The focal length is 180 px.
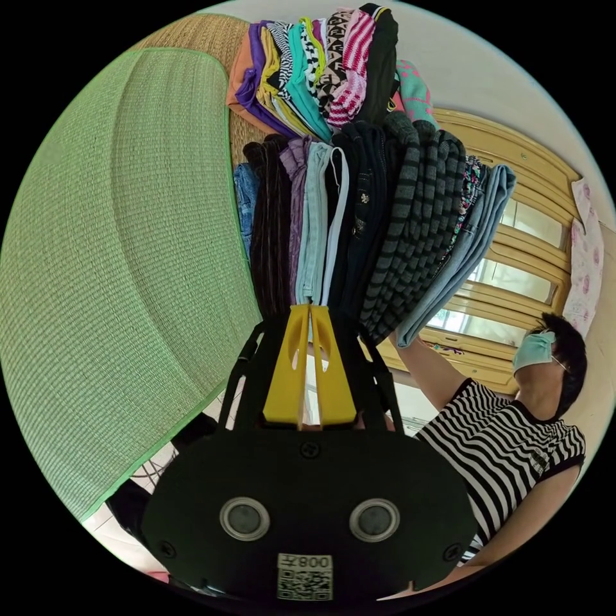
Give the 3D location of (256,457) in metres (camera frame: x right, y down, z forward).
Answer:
(-0.017, 0.044, 0.044)

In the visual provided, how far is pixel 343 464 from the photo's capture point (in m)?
0.042

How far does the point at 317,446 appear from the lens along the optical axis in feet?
0.156

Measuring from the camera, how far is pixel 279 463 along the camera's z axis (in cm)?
4.3

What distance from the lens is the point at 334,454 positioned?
4.5cm

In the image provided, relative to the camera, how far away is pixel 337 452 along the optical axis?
46 mm

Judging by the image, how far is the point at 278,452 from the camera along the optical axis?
0.046 meters

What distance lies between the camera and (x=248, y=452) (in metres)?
0.045

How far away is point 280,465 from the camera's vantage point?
42mm

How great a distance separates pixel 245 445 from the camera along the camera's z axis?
0.046m
